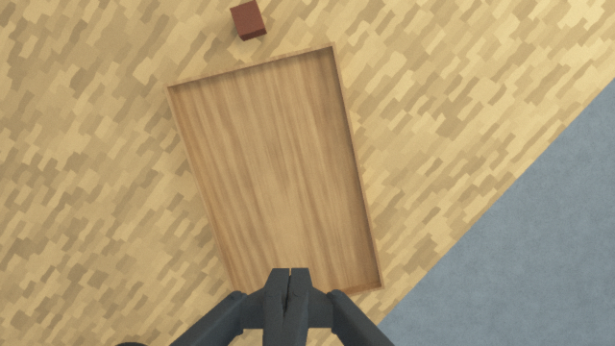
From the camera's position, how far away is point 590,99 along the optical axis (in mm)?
362

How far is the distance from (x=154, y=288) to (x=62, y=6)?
1.107ft

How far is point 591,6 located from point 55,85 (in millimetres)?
595

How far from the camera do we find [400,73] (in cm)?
34.9

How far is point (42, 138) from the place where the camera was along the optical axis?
0.353 metres

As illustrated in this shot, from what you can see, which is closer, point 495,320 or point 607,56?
point 607,56

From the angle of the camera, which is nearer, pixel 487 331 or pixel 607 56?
pixel 607 56

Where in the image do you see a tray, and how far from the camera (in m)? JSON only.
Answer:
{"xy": [280, 170], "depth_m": 0.367}

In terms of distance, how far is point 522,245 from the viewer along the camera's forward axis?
1.144m

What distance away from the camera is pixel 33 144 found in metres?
0.354

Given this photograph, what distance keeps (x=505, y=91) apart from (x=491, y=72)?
0.029 meters

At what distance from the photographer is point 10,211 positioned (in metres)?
0.371

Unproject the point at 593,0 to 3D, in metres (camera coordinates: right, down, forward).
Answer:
(0.312, -0.188, 0.338)

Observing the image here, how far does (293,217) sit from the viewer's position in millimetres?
381

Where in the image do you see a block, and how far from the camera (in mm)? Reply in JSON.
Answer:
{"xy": [248, 20], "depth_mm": 307}

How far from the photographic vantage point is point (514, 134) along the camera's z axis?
36.9 cm

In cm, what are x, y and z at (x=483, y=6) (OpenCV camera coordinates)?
(19.1, -18.1, 33.6)

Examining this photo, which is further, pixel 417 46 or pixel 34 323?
pixel 34 323

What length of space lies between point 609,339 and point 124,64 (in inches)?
73.38
